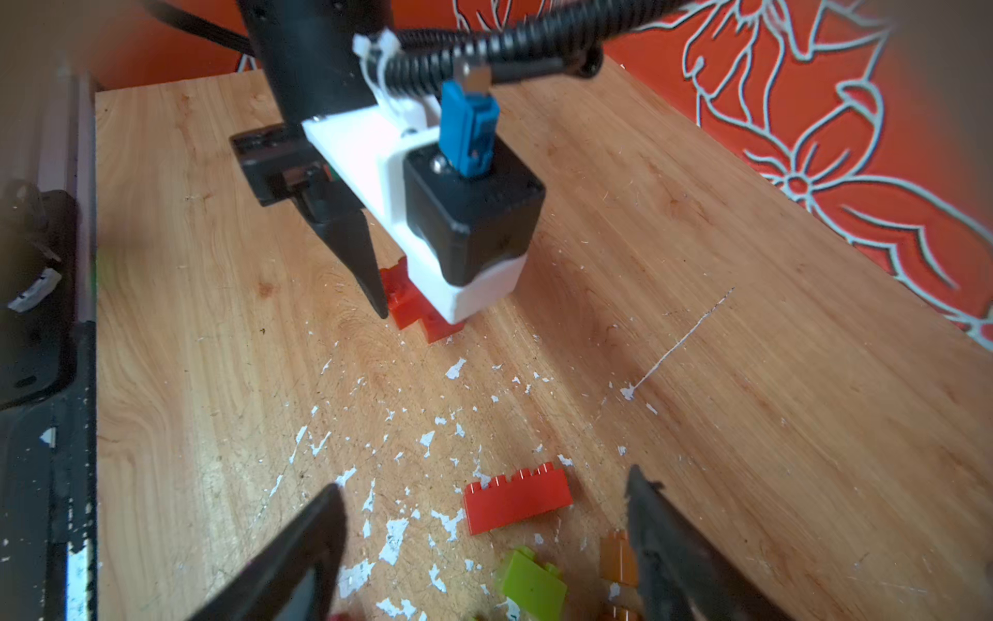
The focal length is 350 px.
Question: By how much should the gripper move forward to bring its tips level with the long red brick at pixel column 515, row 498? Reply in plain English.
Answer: The along-axis distance from the fingertips to the long red brick at pixel column 515, row 498 works out to 7.5cm.

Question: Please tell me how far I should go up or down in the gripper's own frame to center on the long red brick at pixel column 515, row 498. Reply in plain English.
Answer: For the arm to point straight at the long red brick at pixel column 515, row 498, its up/down shift in the gripper's frame is 10.3cm down.

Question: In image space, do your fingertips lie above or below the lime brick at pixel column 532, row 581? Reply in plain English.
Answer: The fingertips appear above the lime brick at pixel column 532, row 581 in the image.

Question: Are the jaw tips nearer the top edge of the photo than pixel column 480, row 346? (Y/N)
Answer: N.

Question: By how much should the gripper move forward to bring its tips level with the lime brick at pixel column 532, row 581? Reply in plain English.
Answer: The along-axis distance from the fingertips to the lime brick at pixel column 532, row 581 works out to 4.3cm.

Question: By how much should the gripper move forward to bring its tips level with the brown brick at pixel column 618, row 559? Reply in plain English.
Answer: The along-axis distance from the fingertips to the brown brick at pixel column 618, row 559 works out to 5.7cm.

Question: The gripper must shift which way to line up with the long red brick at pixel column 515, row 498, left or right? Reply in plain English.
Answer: Horizontally, the long red brick at pixel column 515, row 498 is offset from the gripper to the right.

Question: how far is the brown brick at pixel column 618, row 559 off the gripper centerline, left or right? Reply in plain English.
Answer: The off-center distance of the brown brick at pixel column 618, row 559 from the gripper centerline is 7.6cm to the right.

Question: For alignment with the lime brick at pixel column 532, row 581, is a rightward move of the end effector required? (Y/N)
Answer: Y

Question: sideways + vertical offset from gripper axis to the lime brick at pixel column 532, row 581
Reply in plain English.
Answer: To line the gripper up with the lime brick at pixel column 532, row 581 in its own frame, it should move 2.4cm to the right and 12.2cm down.

